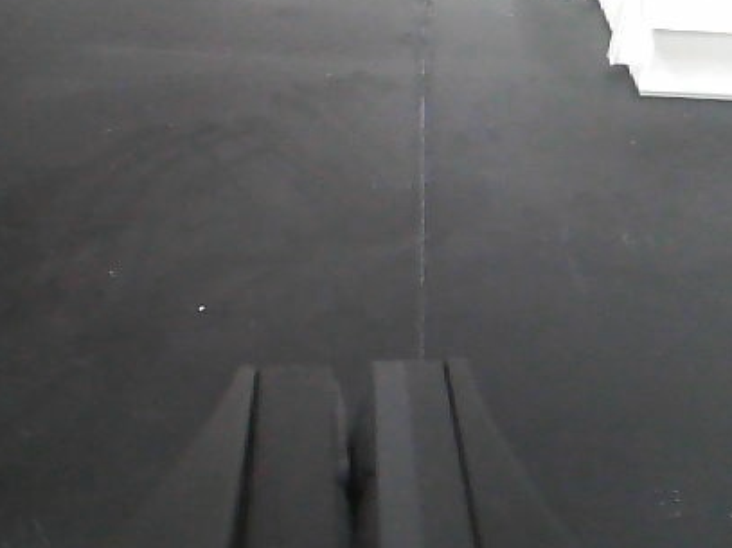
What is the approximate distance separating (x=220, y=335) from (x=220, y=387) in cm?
3.1

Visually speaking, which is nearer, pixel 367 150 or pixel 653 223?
pixel 653 223

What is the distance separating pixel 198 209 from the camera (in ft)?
1.452

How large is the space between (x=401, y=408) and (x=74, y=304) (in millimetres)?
305

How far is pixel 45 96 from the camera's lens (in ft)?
1.766

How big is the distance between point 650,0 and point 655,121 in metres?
0.071

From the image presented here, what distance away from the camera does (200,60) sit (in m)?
0.589

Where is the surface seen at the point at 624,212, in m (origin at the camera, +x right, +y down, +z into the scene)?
(0.131, -0.031, 0.452)

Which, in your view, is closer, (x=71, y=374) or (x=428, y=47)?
(x=71, y=374)

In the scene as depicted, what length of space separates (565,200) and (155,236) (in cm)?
20.8

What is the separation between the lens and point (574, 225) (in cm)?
44.1

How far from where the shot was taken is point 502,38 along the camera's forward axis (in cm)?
63.9

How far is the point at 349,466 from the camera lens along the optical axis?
95 mm

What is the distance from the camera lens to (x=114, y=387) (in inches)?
13.37

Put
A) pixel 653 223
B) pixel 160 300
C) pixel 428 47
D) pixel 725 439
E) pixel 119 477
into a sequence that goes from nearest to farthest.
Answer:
1. pixel 119 477
2. pixel 725 439
3. pixel 160 300
4. pixel 653 223
5. pixel 428 47

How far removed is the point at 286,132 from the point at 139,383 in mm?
214

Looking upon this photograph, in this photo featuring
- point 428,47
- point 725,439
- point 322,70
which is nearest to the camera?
point 725,439

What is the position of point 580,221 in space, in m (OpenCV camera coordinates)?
(0.107, -0.026, 0.444)

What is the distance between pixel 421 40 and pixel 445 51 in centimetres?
2.4

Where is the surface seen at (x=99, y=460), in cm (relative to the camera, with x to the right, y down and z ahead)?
(-9.2, 6.4, 31.2)

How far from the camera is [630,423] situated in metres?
0.335

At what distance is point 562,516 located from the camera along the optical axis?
30.0 centimetres

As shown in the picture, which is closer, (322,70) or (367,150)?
(367,150)
